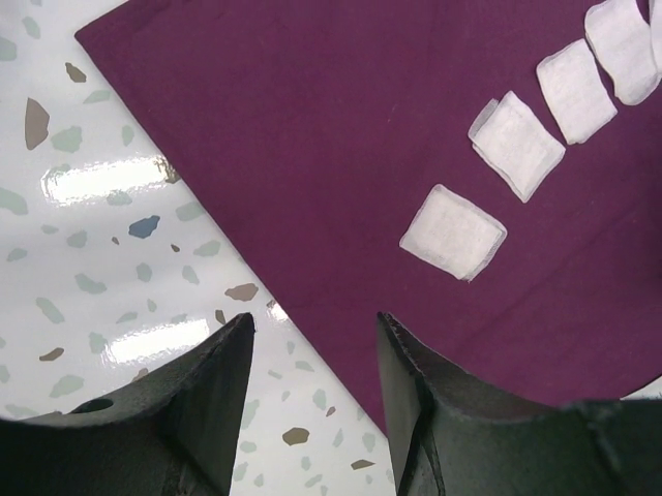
Compare point <108, 228> with point <335, 299>: which one is closer to the camera? Return JSON.
=> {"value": "point <108, 228>"}
I'm trying to tell which is farther from the camera, point <505, 184> or point <147, 51>. Return JSON.
=> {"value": "point <505, 184>"}
If I'm looking through this camera, how far away is point <41, 168> (millimetres)? Return JSON.
=> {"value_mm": 227}
Checking: how far is point <49, 252> from my camera right now (millimetres)? Return JSON.
=> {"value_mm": 235}
Would you say point <224, 261> lies more than 500 mm from where the camera is? Return JSON.
=> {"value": false}
Give an estimate of the distance between point <505, 184> and point <335, 299>. Answer in millimetres. Return JSON.
=> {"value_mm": 149}
